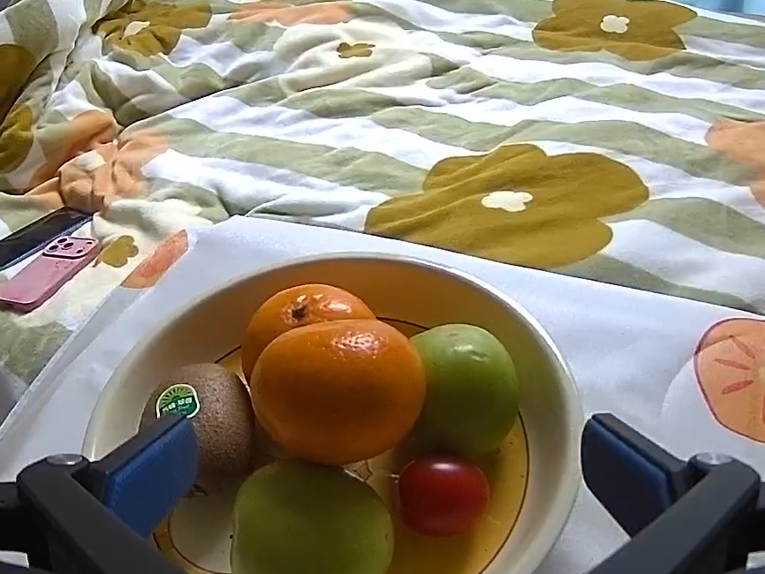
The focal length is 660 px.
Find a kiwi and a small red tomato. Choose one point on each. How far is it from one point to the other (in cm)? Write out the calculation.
Kiwi: at (210, 421), depth ≈ 24.3 cm
Small red tomato: at (444, 494), depth ≈ 22.2 cm
Gap across the image ≈ 9.0 cm
Depth gap = 24.3 - 22.2 = 2.1 cm
Total distance = √(gap across the image² + depth gap²) = √(9.0² + 2.1²) = 9.2 cm
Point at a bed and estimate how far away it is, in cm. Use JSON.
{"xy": [553, 139], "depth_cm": 78.5}
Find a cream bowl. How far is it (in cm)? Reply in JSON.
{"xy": [553, 381], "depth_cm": 25.2}
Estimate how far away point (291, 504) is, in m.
0.199
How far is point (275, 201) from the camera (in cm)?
77.4
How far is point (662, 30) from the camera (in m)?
0.993
